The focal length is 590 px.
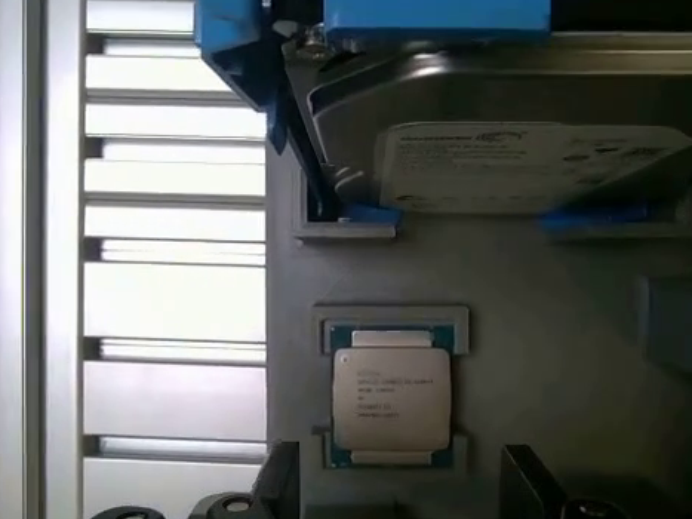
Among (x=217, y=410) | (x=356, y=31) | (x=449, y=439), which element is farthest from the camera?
(x=217, y=410)

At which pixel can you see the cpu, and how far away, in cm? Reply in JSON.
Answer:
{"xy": [393, 401], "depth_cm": 20.7}

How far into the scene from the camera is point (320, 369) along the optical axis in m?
0.221

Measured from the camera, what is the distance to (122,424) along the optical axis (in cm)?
23.1

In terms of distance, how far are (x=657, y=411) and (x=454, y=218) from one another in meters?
0.107

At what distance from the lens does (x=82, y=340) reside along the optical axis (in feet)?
0.762

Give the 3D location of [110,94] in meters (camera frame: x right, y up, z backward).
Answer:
(-0.093, 0.065, -0.234)

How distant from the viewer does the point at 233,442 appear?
229mm

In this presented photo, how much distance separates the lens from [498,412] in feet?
0.719

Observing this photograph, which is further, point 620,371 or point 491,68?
point 620,371

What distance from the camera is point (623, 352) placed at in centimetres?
21.7

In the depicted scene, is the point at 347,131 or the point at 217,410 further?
the point at 217,410

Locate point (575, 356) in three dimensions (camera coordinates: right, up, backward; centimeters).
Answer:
(8.7, -3.7, -21.8)

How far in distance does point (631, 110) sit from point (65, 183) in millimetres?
210

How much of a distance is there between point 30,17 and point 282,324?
0.156m

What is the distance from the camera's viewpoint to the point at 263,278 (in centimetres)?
22.8

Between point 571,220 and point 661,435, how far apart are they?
0.091 m

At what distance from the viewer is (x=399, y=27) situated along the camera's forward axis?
6.7cm
